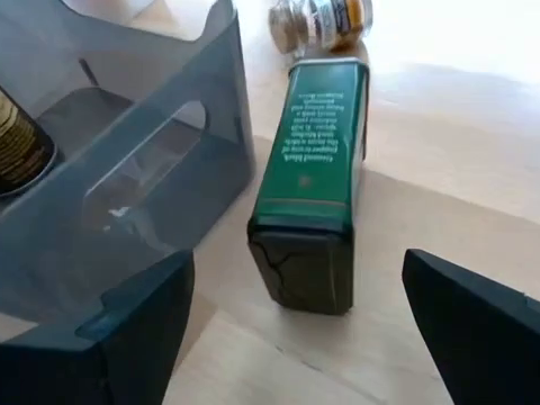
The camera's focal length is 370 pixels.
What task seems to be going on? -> Picking up a spice tin
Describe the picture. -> A gripper's two dark jaws are either side of a green tin lying on a light wooden surface, with a jar behind it and a translucent grey bin to the left.
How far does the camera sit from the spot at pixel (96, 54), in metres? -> around 0.240 m
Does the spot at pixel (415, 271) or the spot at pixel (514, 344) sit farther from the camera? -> the spot at pixel (415, 271)
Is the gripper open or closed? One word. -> Open
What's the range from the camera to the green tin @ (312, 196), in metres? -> around 0.106 m
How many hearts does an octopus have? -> An octopus has three hearts.
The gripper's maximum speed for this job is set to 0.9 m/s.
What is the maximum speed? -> The maximum speed is 0.9 m/s.
